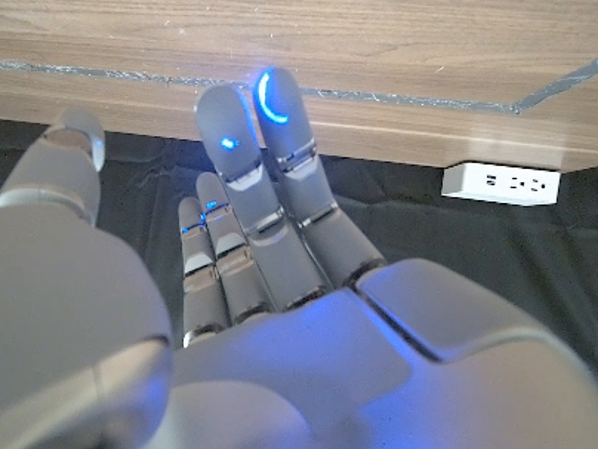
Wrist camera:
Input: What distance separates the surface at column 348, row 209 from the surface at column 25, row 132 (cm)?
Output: 64.4
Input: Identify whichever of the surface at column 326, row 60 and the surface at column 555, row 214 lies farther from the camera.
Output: surface at column 555, row 214
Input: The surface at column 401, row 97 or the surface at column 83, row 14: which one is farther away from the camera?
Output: surface at column 401, row 97
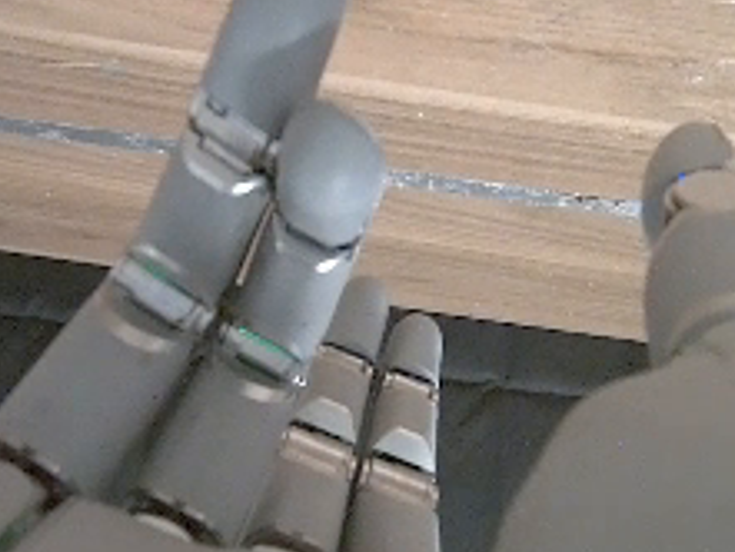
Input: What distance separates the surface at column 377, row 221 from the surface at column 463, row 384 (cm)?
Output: 21.7
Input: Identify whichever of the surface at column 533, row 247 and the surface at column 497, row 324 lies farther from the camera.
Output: surface at column 497, row 324
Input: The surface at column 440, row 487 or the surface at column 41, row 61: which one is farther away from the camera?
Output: surface at column 440, row 487
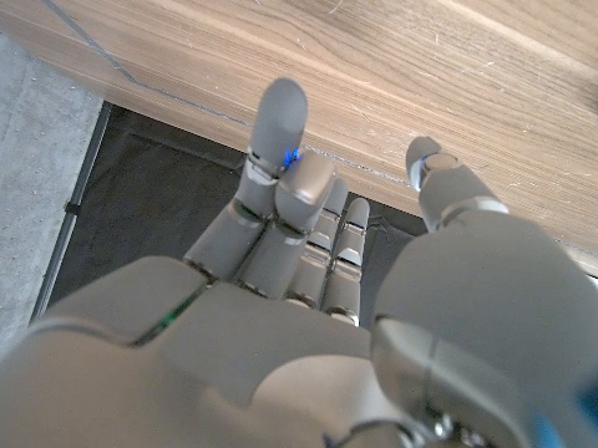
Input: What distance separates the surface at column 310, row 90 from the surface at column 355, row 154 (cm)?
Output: 17.2
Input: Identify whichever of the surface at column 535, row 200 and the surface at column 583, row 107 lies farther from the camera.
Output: surface at column 535, row 200
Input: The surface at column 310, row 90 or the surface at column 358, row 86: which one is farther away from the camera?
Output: surface at column 310, row 90
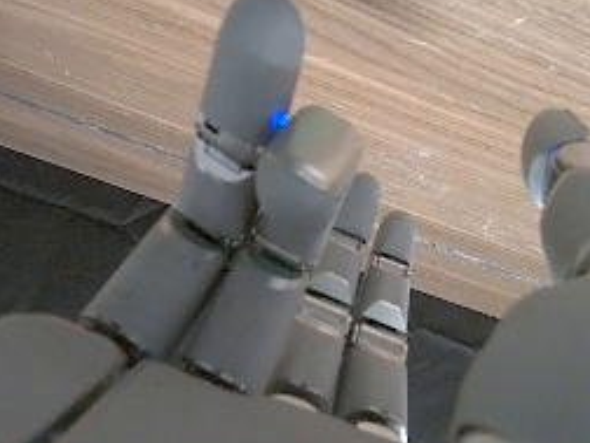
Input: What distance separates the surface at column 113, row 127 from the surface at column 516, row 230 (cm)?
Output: 36.3
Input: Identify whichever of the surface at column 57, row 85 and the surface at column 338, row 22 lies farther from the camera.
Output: surface at column 57, row 85
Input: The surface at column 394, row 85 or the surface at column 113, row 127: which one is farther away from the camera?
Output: surface at column 113, row 127
